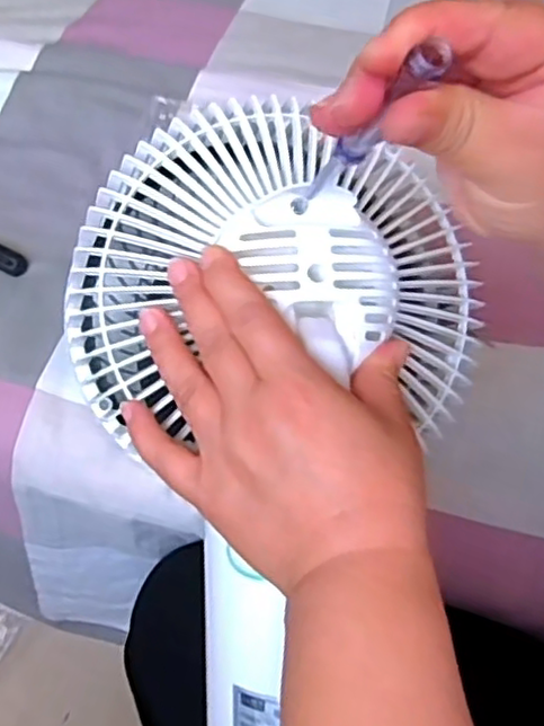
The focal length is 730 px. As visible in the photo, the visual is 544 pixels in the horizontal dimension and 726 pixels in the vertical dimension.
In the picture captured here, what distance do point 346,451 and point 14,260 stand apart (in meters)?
0.342

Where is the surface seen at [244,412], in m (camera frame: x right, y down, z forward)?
(-0.012, 0.020, 0.302)

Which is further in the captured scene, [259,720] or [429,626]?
[259,720]

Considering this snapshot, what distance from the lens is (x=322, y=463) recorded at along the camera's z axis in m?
0.283

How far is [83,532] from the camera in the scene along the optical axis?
49.7 cm

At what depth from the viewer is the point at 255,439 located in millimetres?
298

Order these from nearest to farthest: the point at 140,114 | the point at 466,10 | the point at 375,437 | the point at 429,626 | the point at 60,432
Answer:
the point at 466,10
the point at 429,626
the point at 375,437
the point at 60,432
the point at 140,114

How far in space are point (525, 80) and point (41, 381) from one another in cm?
32.7

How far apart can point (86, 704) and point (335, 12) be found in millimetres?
805

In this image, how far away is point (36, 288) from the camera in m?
0.494

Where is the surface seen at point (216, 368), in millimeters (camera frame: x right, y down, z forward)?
(-25, 2, 312)

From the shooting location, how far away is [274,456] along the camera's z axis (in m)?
0.292

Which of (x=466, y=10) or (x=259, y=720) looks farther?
(x=259, y=720)

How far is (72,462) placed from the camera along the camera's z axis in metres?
0.439

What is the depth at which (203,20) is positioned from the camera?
81.4 cm

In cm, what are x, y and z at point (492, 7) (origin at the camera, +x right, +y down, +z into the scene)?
(6.6, -10.9, 22.7)

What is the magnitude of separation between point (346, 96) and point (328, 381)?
11.1 cm

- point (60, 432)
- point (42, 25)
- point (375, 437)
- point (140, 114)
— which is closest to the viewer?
point (375, 437)

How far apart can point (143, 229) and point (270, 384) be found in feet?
0.360

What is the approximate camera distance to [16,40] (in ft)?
2.379

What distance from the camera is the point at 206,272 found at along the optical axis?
1.052 feet

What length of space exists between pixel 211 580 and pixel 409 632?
0.134 m

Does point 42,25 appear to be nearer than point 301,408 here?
No
